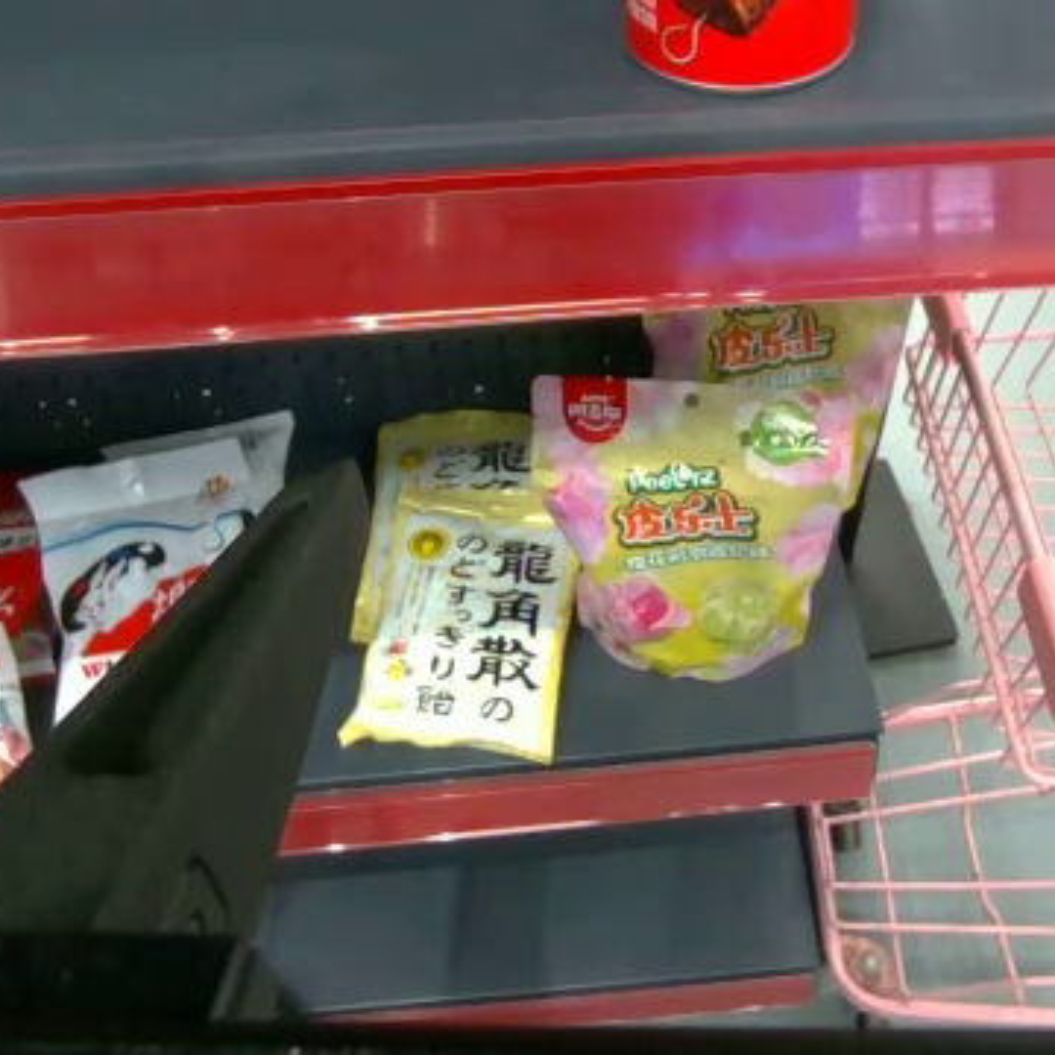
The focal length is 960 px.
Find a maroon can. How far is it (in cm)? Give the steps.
Pixel: (728, 45)
Edges: (631, 46), (851, 46)
Size in pixels = 851 - 631 = 220 px
Physical size ~ 6.2 cm
Depth = focal length * physical size / size in pixels = 960 * 6.2 / 220 = 27.1 cm
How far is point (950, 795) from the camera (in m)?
1.082
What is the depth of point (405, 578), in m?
0.639
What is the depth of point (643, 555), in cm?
56.5
